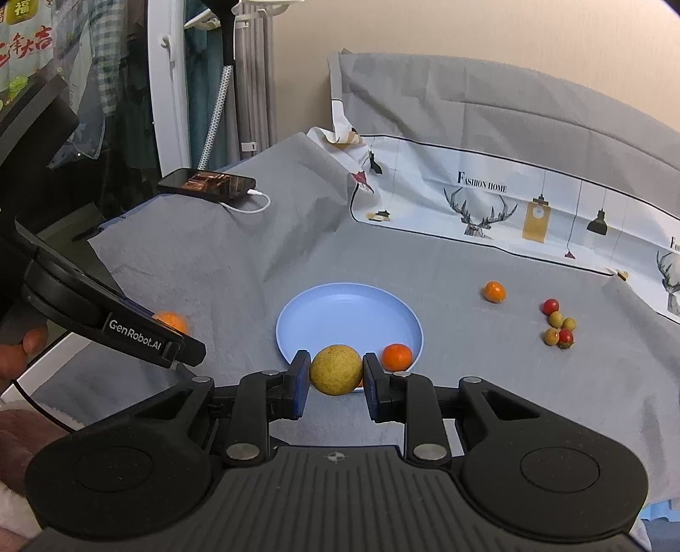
[request] Point (339,177) is it farther from camera than point (363,336)? Write 1 for yes and 0 for no.
[reply] 1
[request] Give an estimate of the distance between point (202,294) and point (581,178). Measure in inches. Round it. Don't use digits.
[reply] thirty-two inches
[request] From this vantage point, how far off is point (560,183) (inches)? Round it. Don't use digits.
[reply] twenty-three inches
[request] how far between point (363,336) and point (339,177)
Measure in inches. Round it. Don't use digits.
[reply] fourteen inches
[request] In the actual world, point (291,332) is how far from point (560,183) (inches)? Round it. Don't use digits.
[reply] twenty-seven inches
[request] What's the depth to point (581,178) (inches)? Round it. Don't use digits.
[reply] twenty-two inches
[request] camera to point (269,321) distance pls
Measure in inches. Round it. Don't use digits.
[reply] eighteen inches
